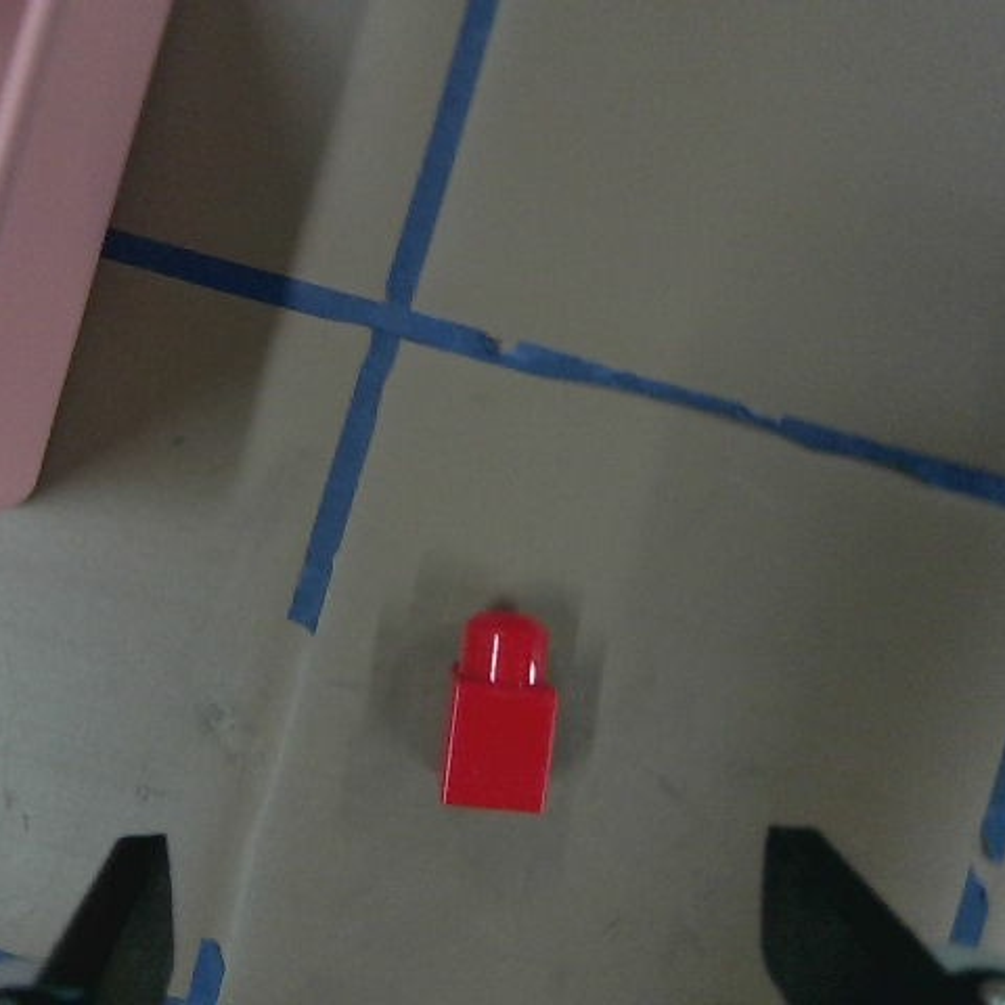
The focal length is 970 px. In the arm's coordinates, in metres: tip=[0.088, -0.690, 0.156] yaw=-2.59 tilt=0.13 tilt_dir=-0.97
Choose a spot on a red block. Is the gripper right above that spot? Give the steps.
Red block: at (503, 702)
Spot straight below the gripper: (433, 701)
Offset right in the image ≈ 0.020 m
Offset up in the image ≈ 0.004 m
Image right, in the arm's axes = (cos(yaw), sin(yaw)) = (cos(-2.59), sin(-2.59)) = (-0.852, -0.524)
Image up, in the arm's axes = (-sin(yaw), cos(yaw)) = (0.524, -0.852)
Move = offset right × image right + offset up × image up = 0.020 × (-0.852, -0.524) + 0.004 × (0.524, -0.852) = (-0.015, -0.014) m
Target = tip + move = (0.088, -0.690) + (-0.015, -0.014) = (0.073, -0.704) m
Distance to move = √((-0.015)² + (-0.014)²) = 0.021 m
Lined up (within 0.02 m)? 0.021 ≥ 0.02, so no
